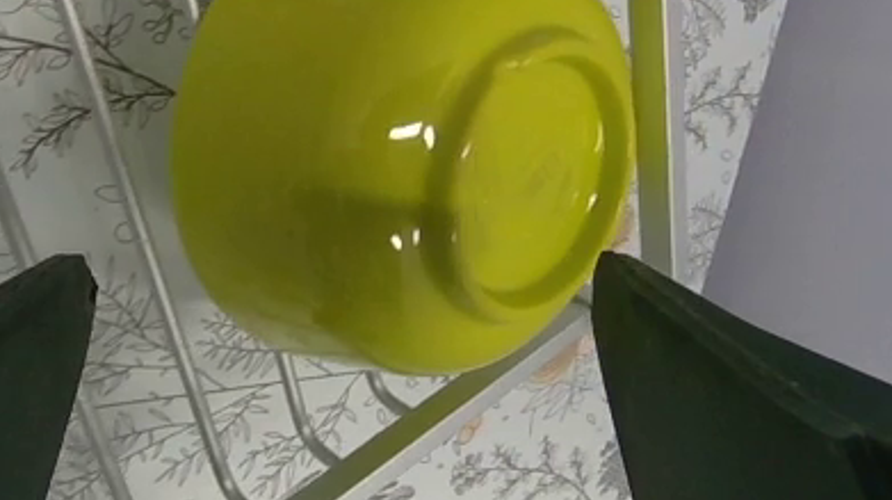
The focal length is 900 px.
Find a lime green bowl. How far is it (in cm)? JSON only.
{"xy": [400, 160], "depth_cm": 15.7}
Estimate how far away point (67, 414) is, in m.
0.136
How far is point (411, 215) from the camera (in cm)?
16.0
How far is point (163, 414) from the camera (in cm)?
25.2
